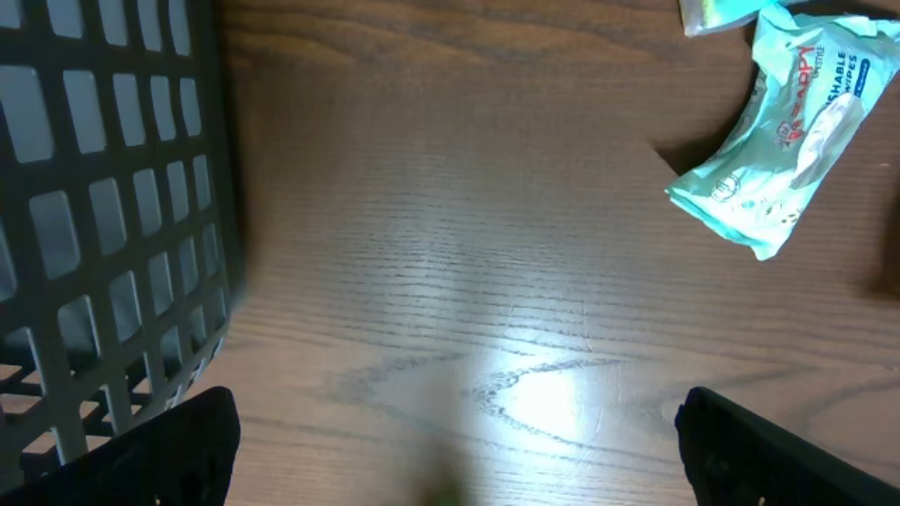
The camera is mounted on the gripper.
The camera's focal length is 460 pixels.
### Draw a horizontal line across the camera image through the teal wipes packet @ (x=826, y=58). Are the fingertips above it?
no

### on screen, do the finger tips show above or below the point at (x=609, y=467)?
above

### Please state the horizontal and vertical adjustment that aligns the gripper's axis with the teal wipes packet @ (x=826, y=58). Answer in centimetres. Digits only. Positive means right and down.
[16.3, -6.2]

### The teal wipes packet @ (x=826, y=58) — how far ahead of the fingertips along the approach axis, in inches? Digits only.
5.7

